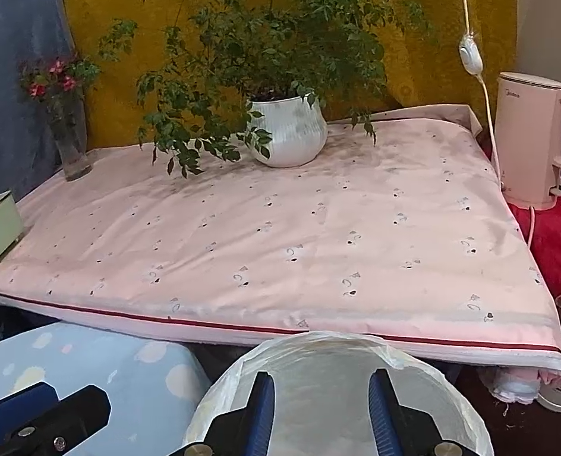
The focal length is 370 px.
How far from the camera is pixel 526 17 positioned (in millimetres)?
527

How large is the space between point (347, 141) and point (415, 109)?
190 millimetres

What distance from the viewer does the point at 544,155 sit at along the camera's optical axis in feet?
1.680

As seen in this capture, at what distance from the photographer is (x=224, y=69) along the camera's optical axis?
673 millimetres

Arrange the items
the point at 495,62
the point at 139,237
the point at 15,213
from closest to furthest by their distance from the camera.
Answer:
the point at 139,237, the point at 495,62, the point at 15,213

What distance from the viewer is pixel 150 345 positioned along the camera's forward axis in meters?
0.395

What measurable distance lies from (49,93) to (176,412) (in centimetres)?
102.0

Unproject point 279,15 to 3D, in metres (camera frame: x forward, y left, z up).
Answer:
(0.576, 0.012, 0.380)

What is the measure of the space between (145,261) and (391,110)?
653 millimetres

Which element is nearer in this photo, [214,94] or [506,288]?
[506,288]

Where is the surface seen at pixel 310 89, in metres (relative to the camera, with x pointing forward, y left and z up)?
(0.528, -0.040, 0.210)

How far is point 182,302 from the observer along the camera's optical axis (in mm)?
392

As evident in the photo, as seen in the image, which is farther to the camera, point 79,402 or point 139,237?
point 139,237

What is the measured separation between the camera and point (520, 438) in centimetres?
42.8

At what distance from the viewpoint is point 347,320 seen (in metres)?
0.330

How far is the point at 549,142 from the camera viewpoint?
500 millimetres

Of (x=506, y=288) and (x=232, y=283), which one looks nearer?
(x=506, y=288)

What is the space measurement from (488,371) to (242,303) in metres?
0.273

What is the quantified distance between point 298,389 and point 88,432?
0.891 feet

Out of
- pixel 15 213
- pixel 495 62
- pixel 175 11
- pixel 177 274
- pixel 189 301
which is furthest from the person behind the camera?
pixel 175 11

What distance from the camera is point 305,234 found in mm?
481

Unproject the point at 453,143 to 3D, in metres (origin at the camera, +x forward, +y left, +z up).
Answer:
(0.689, -0.347, 0.186)

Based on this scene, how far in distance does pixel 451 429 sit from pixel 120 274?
43.4 cm
